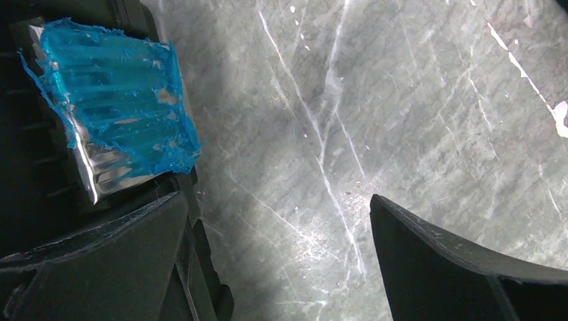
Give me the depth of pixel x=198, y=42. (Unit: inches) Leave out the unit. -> 9.8
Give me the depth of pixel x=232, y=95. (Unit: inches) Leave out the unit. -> 10.1
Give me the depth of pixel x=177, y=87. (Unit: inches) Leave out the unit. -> 7.0
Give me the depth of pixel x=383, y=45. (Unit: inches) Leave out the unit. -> 9.5
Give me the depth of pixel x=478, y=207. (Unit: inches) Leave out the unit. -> 10.3
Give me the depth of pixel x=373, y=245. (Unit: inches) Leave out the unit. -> 10.9
